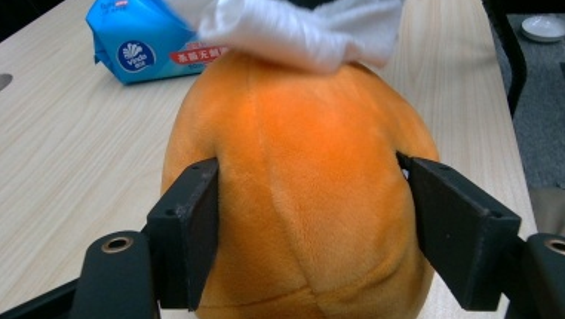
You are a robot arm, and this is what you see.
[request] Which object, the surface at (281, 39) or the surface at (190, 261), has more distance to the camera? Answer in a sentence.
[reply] Depth comparison of the surface at (281, 39) and the surface at (190, 261): the farther is the surface at (281, 39).
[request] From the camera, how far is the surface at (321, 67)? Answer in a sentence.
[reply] The distance from the camera to the surface at (321, 67) is 8.8 centimetres.
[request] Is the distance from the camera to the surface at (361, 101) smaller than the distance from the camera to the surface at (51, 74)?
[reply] Yes
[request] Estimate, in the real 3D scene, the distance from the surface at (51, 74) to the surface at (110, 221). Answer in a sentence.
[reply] A string stretched from the surface at (51, 74) to the surface at (110, 221) would measure 24.5 centimetres.
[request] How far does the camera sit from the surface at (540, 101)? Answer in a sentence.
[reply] The distance between the lens and the surface at (540, 101) is 112.1 centimetres.
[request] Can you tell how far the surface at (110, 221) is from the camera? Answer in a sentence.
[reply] In camera coordinates, the surface at (110, 221) has a depth of 21.7 centimetres.
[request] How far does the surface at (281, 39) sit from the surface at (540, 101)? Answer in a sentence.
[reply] Taking depth into account, the surface at (540, 101) and the surface at (281, 39) are 139.2 centimetres apart.
